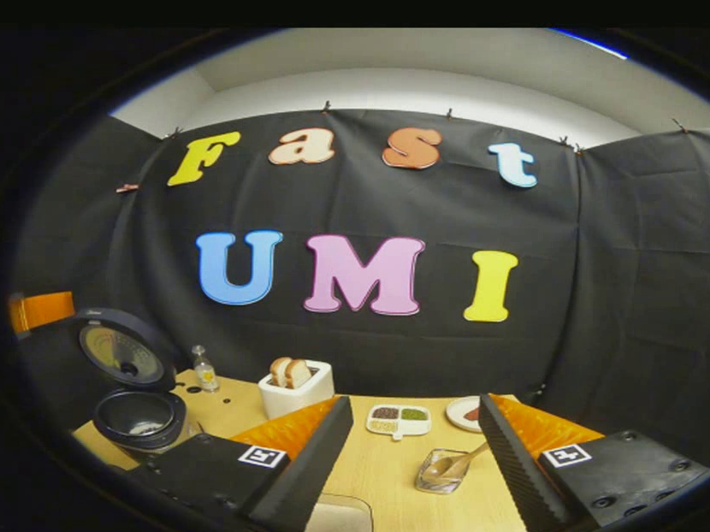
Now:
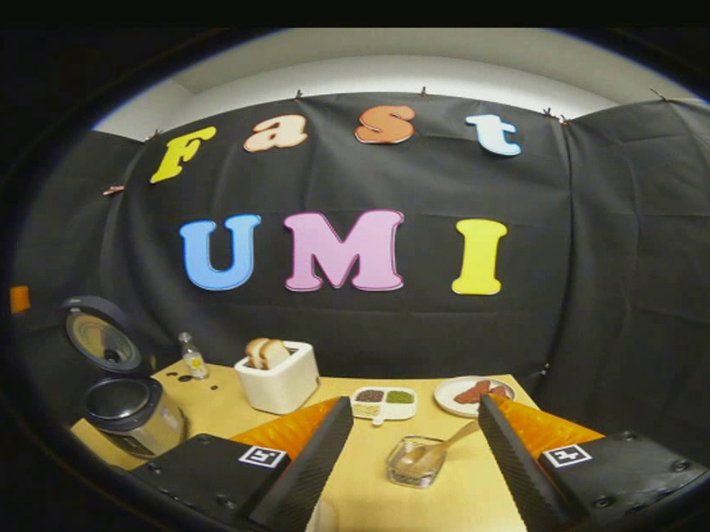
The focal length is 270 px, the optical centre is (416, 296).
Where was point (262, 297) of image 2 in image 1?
[279, 315]
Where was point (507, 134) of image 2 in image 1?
[525, 165]
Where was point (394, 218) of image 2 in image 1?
[416, 246]
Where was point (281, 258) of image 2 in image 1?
[301, 278]
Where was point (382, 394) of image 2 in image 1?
[397, 412]
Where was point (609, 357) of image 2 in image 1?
[604, 380]
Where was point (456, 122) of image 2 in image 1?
[479, 150]
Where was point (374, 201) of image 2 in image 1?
[397, 227]
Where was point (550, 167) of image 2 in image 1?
[562, 199]
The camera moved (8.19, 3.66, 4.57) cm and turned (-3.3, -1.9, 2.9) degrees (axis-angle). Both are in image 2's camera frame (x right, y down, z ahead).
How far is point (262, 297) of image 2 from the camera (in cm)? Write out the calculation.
Same point in image 1: (279, 315)
Lens distortion: too large to triangulate
Depth ≈ 78.8 cm
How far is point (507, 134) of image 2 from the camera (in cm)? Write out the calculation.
Same point in image 1: (525, 165)
Lens distortion: too large to triangulate
Depth ≈ 77.3 cm
